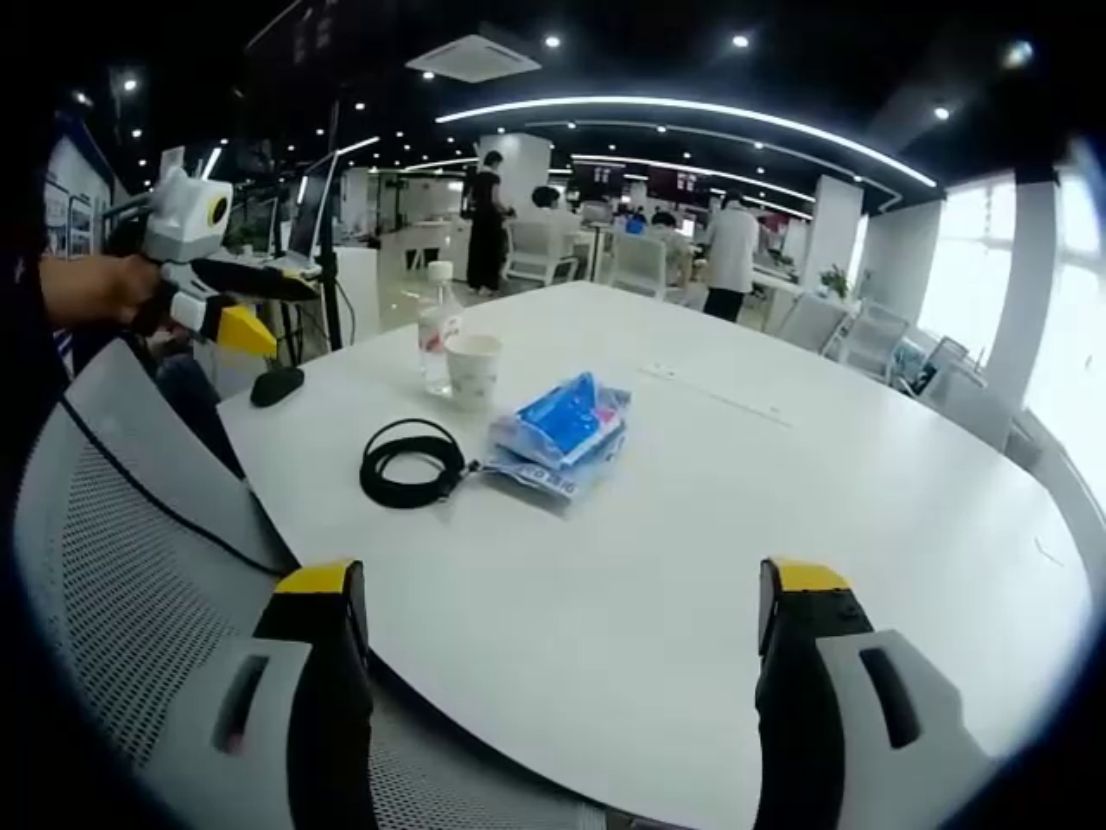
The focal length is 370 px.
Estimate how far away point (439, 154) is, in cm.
488.7
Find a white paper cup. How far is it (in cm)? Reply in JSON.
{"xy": [470, 353], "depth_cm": 44.5}
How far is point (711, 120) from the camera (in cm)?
354.6
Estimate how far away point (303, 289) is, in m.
0.281
